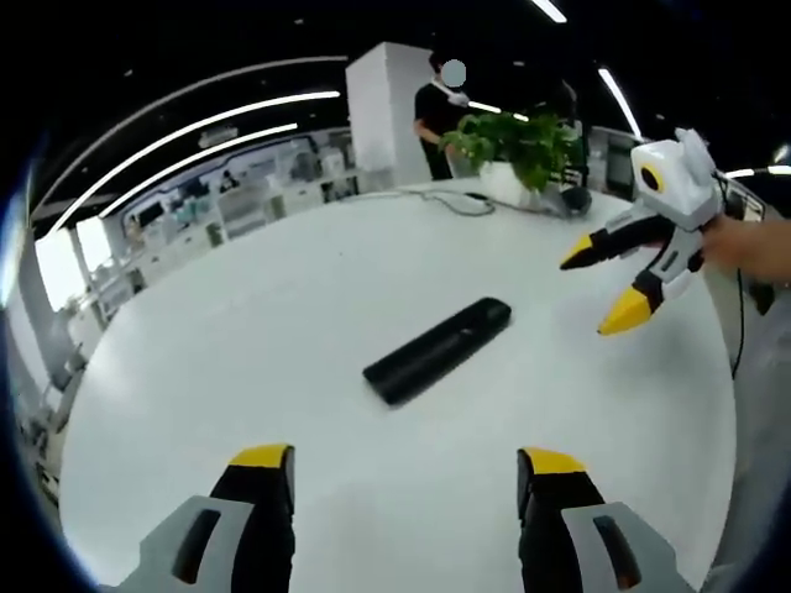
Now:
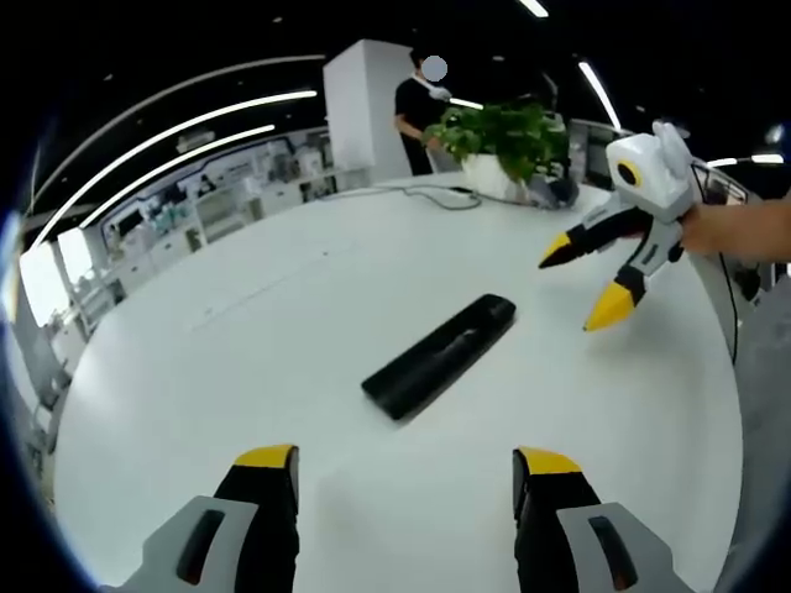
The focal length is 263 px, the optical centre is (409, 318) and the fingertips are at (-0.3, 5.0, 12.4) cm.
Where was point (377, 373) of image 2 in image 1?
[378, 362]
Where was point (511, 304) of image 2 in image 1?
[507, 308]
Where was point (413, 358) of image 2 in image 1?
[412, 351]
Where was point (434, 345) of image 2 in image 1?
[432, 340]
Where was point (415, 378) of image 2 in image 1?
[414, 368]
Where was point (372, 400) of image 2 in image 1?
[371, 386]
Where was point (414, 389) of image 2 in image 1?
[412, 378]
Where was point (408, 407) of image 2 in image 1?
[403, 392]
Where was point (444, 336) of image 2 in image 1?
[442, 333]
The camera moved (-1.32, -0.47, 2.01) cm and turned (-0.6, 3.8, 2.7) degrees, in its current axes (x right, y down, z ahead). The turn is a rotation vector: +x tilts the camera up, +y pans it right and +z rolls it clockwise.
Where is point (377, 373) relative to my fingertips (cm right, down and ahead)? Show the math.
In image 1: (378, 362)
Lens distortion: small
With the camera's turn undone = (378, 362) rotated by (0.6, -3.8, -2.7) degrees = (362, 361)
Parallax in x = 362 - 377 = -15 px
Pixels from centre = 362 - 409 = -47 px
Depth = (focal length * move right - pixels from centre * move ahead) / parallax = (263 * (-1.32) - (-47) * 2.01) / (-15) = (-347.16 - (-94.47)) / (-15) = -252.69 / (-15) = 16.8 cm
Right of the camera = (x - centre x) * depth / focal length = (377 - 409) * 16.8 / 263 = -2.0 cm
Down from the camera = (y - centre y) * depth / focal length = (373 - 318) * 16.8 / 263 = 3.5 cm
From the fingertips = (right, down, depth) - fingertips = (-2.0, 3.5, 16.8) - (-0.3, 5.0, 12.4) = (-1.7, -1.5, 4.4) cm
Is that point where the fingertips would close? no
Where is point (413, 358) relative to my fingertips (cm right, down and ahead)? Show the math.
In image 1: (412, 351)
Lens distortion: small
With the camera's turn undone = (412, 351) rotated by (0.6, -3.8, -2.7) degrees = (396, 348)
Parallax in x = 396 - 413 = -17 px
Pixels from centre = 396 - 409 = -13 px
Depth = (focal length * move right - pixels from centre * move ahead) / parallax = (263 * (-1.32) - (-13) * 2.01) / (-17) = (-347.16 - (-26.13)) / (-17) = -321.03 / (-17) = 18.9 cm
Right of the camera = (x - centre x) * depth / focal length = (413 - 409) * 18.9 / 263 = 0.3 cm
Down from the camera = (y - centre y) * depth / focal length = (358 - 318) * 18.9 / 263 = 2.9 cm
From the fingertips = (right, down, depth) - fingertips = (0.3, 2.9, 18.9) - (-0.3, 5.0, 12.4) = (0.6, -2.1, 6.5) cm
Is that point where the fingertips would close? no
